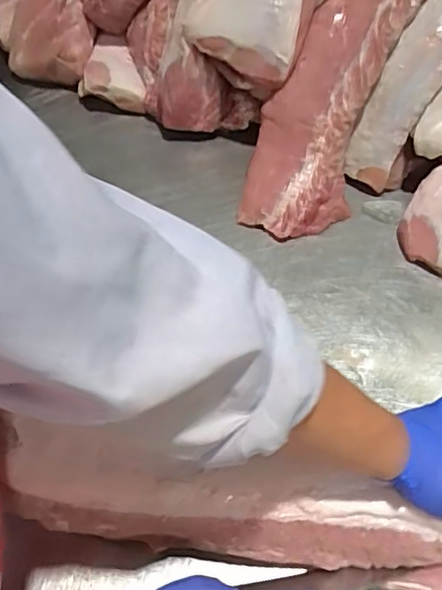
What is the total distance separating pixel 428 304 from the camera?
2.089 feet

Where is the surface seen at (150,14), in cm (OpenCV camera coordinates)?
(-9.2, -38.9, 83.0)

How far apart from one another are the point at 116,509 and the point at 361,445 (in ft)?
0.716

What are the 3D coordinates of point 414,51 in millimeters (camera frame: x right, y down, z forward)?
(241, -298, 693)

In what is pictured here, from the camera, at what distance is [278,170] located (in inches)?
28.20

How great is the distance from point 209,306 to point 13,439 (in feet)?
0.925

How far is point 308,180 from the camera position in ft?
2.306

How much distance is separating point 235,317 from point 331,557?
0.846 ft

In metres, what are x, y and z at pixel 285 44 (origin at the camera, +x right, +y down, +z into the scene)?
(0.085, -0.309, 0.717)

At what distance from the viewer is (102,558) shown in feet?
1.678

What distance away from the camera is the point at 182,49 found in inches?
30.30

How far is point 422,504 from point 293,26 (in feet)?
1.909

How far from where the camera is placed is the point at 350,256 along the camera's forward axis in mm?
697

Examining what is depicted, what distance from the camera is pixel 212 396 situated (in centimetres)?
33.8

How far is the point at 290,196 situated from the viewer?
708 millimetres

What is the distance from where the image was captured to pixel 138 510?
1.569ft

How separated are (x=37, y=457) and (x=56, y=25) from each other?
2.149 ft
